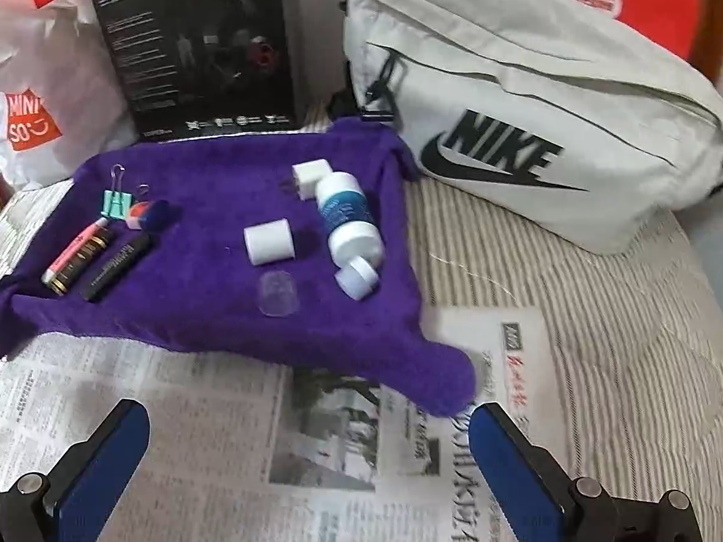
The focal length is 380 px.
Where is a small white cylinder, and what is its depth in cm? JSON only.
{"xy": [269, 242], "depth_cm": 26.4}
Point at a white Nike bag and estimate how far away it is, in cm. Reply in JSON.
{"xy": [524, 98], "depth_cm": 22.1}
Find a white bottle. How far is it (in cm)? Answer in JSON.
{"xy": [354, 236], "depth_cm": 24.5}
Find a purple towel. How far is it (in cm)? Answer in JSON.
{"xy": [191, 297], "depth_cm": 27.2}
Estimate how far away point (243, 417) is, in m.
0.220
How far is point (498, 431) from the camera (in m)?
0.088
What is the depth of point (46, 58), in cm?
26.6
